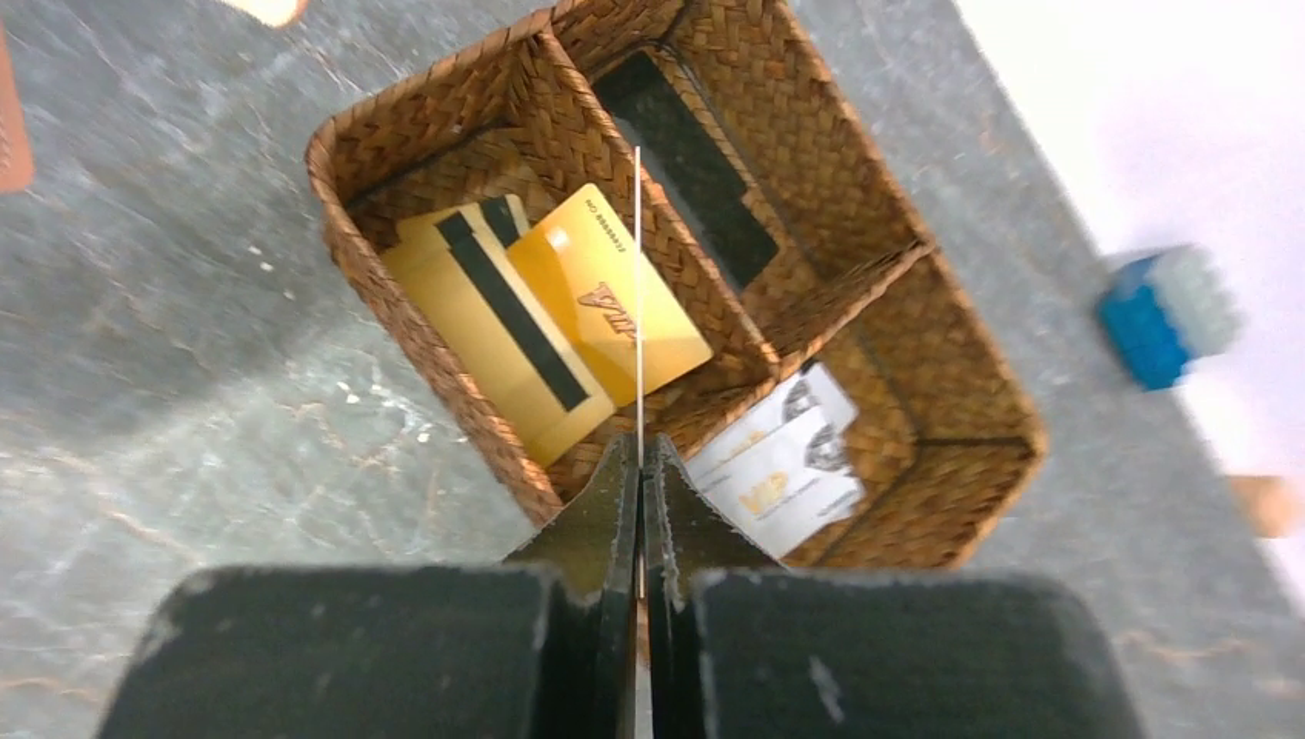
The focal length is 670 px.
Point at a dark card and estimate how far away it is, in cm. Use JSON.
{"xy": [688, 162], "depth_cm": 32.3}
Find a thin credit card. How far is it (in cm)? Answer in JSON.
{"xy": [579, 274], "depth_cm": 27.7}
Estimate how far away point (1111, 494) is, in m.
0.41
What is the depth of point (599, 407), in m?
0.29
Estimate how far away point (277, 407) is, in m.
0.25
